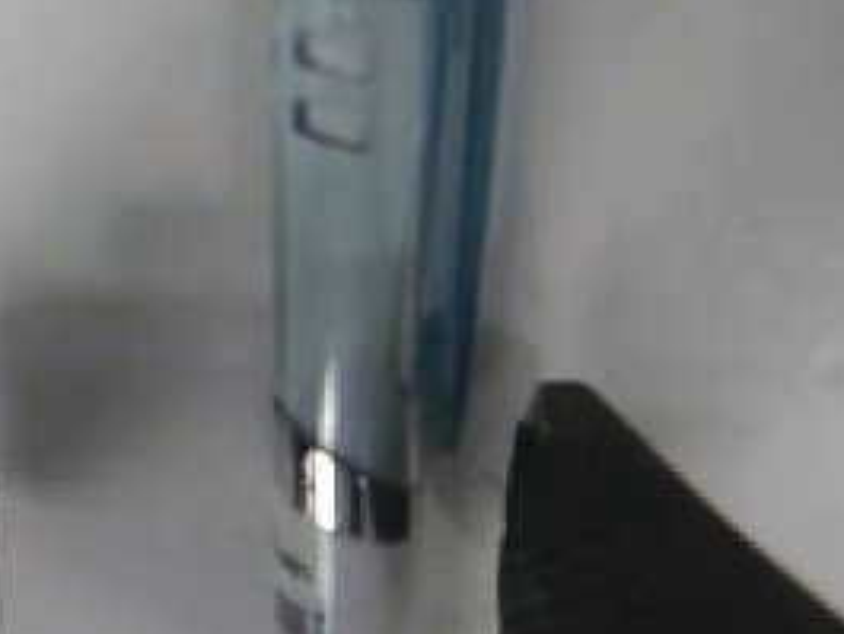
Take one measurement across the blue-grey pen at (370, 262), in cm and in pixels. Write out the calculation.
True span ≈ 1.6 cm
Edge pixels: (275, 262), (479, 262)
Span in pixels = 479 - 275 = 204 px
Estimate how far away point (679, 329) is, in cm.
12.2
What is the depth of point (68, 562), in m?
0.131
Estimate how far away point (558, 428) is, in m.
0.106
